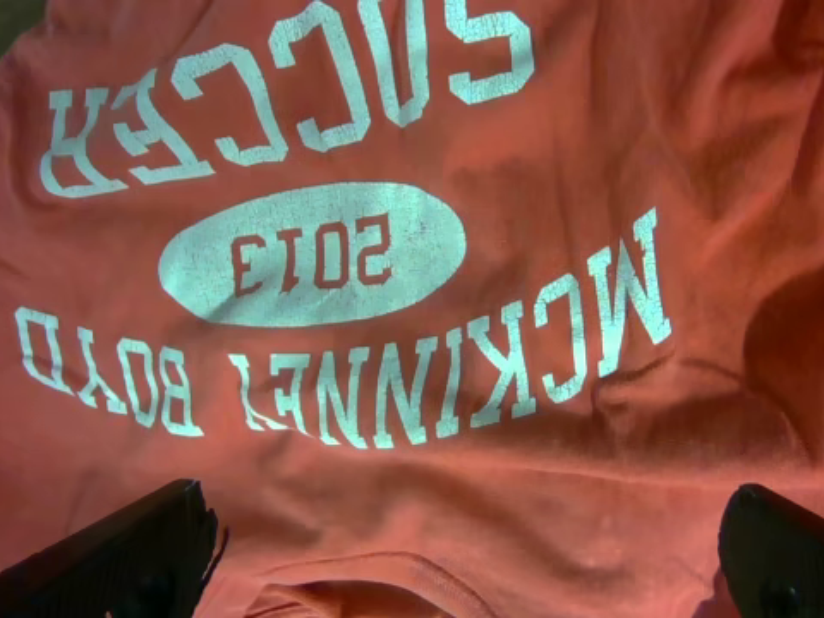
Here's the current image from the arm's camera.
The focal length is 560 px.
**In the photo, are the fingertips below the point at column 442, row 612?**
nope

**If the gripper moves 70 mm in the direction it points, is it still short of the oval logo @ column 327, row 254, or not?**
yep

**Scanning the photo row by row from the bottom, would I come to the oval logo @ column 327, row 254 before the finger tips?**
nope

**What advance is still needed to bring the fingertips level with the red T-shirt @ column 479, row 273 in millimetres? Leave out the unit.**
128

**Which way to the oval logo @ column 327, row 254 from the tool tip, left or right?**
left

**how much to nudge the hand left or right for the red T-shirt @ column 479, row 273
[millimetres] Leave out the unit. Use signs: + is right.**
+5

